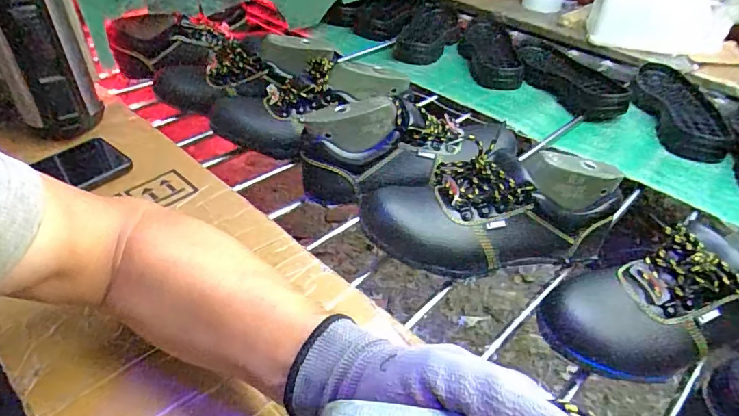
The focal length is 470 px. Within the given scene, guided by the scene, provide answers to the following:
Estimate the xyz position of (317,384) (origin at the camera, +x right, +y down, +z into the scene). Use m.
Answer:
(-0.028, 0.094, 0.250)

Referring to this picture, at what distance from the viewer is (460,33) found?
3.442ft

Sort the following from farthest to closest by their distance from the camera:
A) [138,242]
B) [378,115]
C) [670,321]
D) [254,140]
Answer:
[254,140] > [378,115] > [670,321] > [138,242]

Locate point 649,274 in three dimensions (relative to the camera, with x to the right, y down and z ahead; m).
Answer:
(0.237, 0.056, 0.396)

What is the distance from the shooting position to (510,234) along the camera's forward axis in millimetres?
462

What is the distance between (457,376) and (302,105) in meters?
0.468

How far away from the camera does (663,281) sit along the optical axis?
0.392 metres

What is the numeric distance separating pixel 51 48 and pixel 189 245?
1.152 feet

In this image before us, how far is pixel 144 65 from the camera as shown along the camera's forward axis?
76.8 centimetres

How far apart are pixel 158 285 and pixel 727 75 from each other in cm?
98.3

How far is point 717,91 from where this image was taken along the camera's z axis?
81.5 centimetres

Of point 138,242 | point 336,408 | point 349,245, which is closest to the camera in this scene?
point 336,408

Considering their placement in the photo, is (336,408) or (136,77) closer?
(336,408)

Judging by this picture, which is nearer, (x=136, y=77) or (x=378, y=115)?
(x=378, y=115)

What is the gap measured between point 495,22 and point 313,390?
996 mm

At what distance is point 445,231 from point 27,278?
32.4cm

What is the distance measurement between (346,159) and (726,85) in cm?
72.3

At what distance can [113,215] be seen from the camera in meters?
0.305

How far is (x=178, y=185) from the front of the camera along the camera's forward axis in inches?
20.19

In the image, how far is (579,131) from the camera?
2.391 ft

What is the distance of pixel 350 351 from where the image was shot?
9.81 inches

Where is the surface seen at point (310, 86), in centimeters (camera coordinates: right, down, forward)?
(-7.6, -15.6, 60.1)

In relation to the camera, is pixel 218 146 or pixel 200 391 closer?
pixel 200 391
